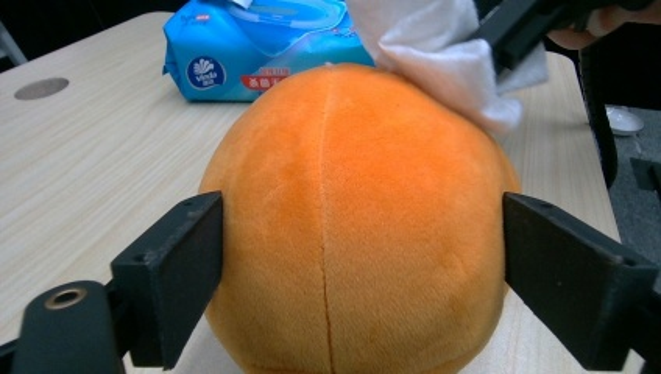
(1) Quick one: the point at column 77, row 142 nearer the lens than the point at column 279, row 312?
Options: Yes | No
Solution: No
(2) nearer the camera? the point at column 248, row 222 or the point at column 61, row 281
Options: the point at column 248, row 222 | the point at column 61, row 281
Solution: the point at column 248, row 222
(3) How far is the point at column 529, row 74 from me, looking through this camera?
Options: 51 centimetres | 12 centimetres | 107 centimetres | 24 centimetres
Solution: 12 centimetres
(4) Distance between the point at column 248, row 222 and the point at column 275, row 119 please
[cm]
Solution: 3 centimetres
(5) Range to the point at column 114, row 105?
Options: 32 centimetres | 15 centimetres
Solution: 32 centimetres
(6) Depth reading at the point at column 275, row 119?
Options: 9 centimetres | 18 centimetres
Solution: 9 centimetres
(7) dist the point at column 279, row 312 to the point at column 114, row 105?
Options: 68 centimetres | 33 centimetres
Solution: 33 centimetres
